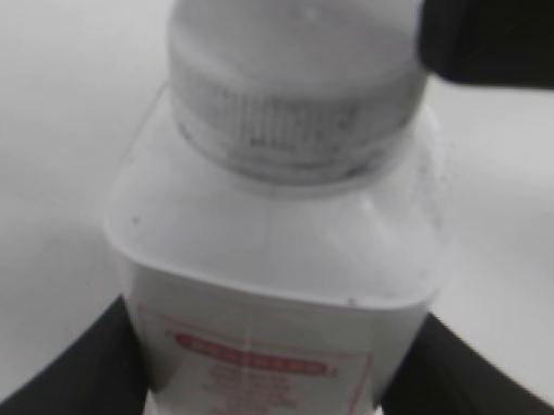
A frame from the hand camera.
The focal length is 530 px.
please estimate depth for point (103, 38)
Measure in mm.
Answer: It's about 239 mm away.
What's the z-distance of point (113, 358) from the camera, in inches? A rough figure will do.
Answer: Close to 4 in.
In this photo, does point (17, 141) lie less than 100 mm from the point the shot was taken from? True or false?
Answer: false
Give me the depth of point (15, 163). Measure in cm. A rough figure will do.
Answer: Somewhere near 19 cm.
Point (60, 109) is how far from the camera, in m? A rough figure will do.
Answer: It's 0.21 m away.
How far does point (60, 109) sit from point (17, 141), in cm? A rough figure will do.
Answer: My estimate is 2 cm.
